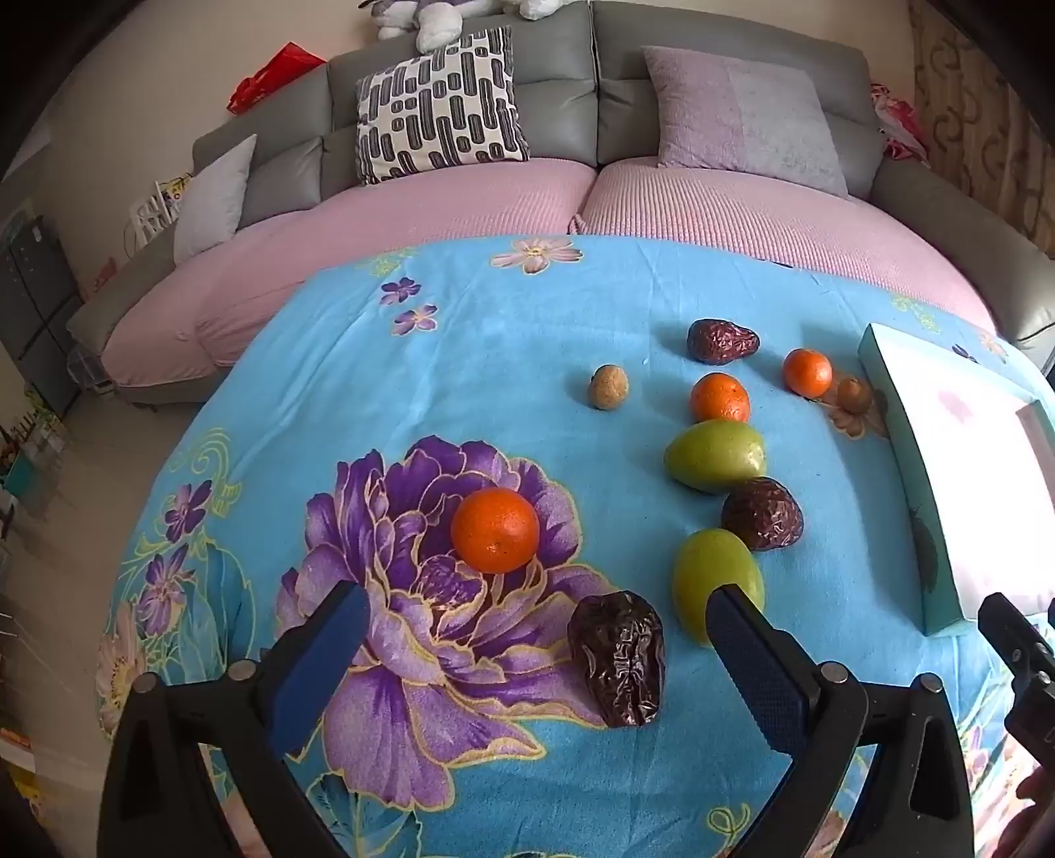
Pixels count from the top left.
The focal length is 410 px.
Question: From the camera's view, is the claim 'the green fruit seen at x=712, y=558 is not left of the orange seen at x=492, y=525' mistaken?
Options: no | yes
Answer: no

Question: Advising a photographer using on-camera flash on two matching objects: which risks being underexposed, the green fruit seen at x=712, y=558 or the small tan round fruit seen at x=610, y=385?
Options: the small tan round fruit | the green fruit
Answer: the small tan round fruit

